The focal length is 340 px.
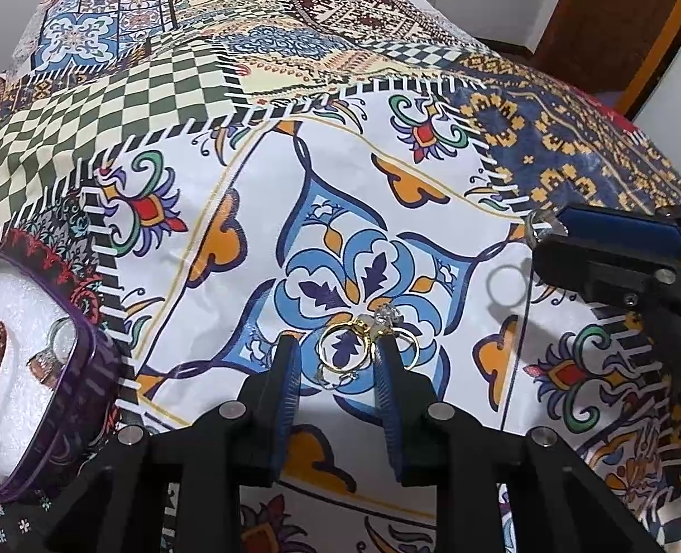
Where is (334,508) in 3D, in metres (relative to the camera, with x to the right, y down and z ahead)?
(-0.002, 0.079, 0.097)

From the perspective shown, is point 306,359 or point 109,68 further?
point 109,68

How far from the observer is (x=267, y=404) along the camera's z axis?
0.271 ft

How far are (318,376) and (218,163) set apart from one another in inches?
3.72

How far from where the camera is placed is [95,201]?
0.124m

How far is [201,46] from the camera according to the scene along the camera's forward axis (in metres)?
0.184

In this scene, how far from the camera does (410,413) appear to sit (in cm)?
8.2

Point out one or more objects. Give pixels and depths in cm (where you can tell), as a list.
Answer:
- clear stone (387,316)
- silver ring (533,228)
- patchwork cloth (250,213): 13.2 cm
- purple tin (83,392): 8.7 cm

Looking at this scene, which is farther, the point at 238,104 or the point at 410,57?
the point at 410,57

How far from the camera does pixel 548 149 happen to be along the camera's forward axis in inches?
6.31

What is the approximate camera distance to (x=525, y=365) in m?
0.130

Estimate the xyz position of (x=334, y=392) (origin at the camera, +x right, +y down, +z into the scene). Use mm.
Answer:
(-2, 42, 121)

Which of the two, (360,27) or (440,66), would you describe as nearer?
(440,66)

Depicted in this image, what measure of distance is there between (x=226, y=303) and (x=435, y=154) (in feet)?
0.400

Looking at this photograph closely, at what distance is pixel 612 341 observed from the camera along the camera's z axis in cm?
11.3

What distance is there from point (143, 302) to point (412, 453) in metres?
0.114

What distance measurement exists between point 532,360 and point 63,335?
182 mm

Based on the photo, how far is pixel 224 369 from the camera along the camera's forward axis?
0.118 meters
